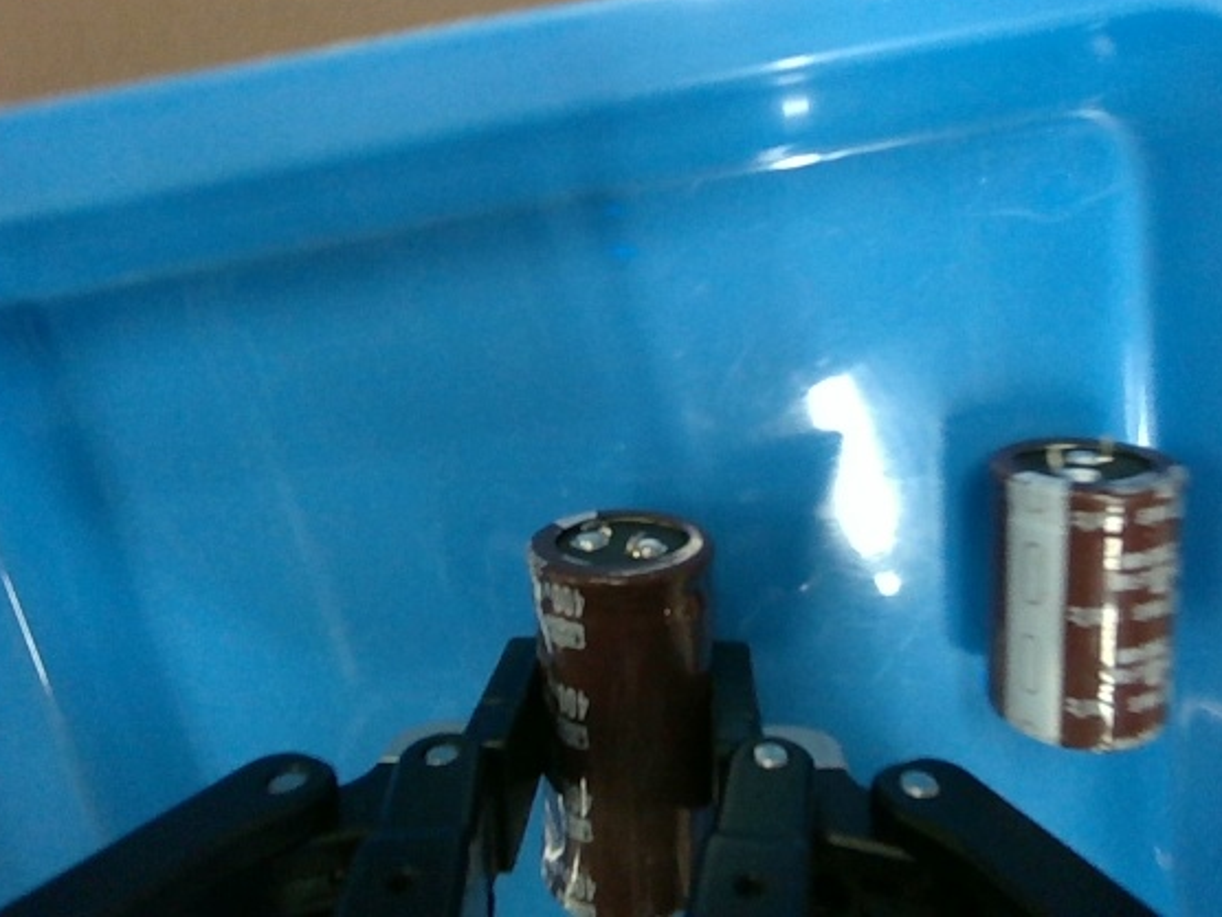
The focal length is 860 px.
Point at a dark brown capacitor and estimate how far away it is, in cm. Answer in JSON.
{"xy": [620, 577], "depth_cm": 12.4}
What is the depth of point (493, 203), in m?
0.142
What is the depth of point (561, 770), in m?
0.134
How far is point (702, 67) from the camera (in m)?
0.112
